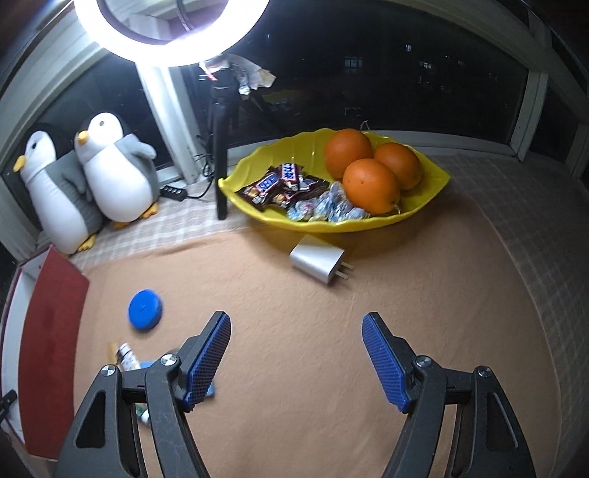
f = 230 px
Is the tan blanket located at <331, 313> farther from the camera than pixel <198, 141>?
no
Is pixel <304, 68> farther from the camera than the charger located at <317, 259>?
yes
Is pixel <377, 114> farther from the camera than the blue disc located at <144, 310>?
yes
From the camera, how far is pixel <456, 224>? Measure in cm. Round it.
26
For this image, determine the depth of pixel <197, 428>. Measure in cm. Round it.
15
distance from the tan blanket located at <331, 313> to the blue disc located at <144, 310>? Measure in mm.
210
